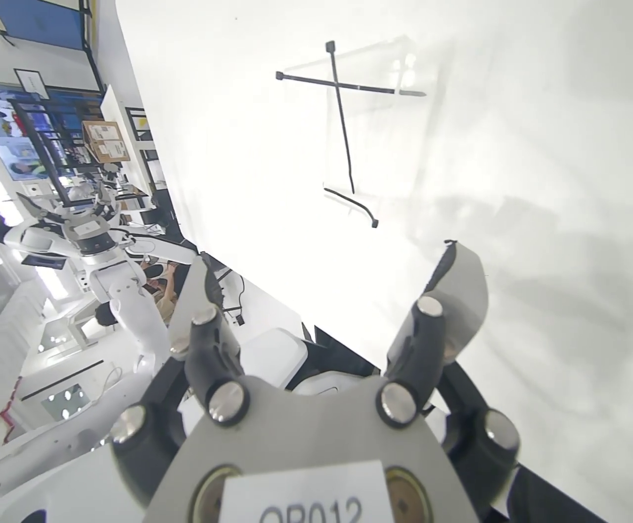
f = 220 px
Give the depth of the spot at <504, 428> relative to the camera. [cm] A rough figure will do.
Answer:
about 7 cm
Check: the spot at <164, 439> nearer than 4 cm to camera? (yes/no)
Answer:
no
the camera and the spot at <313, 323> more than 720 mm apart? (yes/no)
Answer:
no
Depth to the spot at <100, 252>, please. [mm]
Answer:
about 528 mm
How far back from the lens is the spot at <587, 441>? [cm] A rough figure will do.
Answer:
about 12 cm
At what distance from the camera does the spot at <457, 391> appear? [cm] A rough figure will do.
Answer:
about 8 cm
